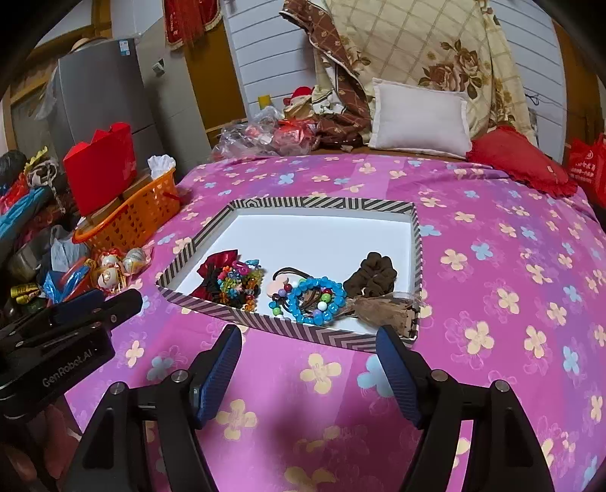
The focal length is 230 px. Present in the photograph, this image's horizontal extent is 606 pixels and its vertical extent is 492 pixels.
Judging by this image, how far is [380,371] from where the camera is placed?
18.9 cm

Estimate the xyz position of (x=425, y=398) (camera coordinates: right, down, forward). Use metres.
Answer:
(0.043, 0.047, 0.066)

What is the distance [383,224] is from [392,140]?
0.595 m

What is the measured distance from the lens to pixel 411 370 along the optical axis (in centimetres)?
7.8

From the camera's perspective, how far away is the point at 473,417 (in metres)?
0.057

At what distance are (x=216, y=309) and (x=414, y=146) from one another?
83.2cm

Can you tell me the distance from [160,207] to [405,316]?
0.582 m

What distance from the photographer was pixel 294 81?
2.886 feet

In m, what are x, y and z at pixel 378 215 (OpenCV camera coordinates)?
(0.113, -0.082, 0.344)

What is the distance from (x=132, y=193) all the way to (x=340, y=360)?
1.832ft

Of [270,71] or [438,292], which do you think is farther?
[270,71]

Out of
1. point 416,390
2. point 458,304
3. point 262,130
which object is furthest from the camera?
point 262,130

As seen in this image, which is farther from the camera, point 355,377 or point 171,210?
point 171,210

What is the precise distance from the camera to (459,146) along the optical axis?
2.036ft

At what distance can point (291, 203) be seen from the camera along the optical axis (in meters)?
0.386

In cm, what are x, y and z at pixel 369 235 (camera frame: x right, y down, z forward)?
(9.3, -4.8, 32.6)

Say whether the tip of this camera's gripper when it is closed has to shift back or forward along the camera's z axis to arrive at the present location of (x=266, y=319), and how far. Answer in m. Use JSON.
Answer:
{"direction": "forward", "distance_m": 0.085}

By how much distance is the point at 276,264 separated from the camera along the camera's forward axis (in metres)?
0.317

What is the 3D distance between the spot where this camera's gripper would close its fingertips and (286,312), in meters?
0.127

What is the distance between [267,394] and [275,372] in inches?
0.93

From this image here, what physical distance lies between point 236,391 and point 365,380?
12.1cm

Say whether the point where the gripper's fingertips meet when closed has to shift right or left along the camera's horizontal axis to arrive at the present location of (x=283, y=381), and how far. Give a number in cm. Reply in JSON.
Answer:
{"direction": "left", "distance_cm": 2.1}

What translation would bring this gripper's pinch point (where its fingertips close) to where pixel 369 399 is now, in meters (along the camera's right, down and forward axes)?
(0.054, 0.075, 0.042)

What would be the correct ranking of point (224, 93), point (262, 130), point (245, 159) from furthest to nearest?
point (224, 93) > point (262, 130) > point (245, 159)

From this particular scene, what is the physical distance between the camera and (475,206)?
0.350 m

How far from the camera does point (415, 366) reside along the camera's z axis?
3.16 inches
